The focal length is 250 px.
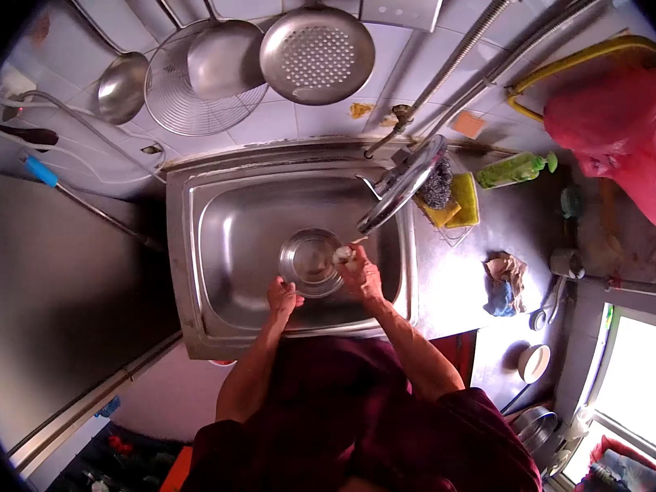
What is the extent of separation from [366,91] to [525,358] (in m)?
0.932

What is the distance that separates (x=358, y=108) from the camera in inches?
17.18

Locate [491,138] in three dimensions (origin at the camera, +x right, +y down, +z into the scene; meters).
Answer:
(0.455, -0.311, 0.554)

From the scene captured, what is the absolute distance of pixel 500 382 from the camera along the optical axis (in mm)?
649

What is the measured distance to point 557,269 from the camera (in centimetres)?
62.1

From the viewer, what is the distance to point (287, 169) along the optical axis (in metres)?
0.613

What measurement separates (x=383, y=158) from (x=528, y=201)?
534mm

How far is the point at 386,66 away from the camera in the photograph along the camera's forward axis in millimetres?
326

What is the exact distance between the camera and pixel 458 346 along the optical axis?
764 mm

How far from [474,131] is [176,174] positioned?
29.70 inches

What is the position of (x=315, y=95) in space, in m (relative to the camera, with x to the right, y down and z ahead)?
(-0.015, -0.164, 0.241)

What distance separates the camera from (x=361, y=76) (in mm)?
229

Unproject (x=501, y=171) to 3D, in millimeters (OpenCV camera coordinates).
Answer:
(450, -201, 526)

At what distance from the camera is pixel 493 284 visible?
63.2cm

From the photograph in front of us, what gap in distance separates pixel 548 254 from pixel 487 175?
1.394 ft

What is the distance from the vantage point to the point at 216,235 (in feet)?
2.241
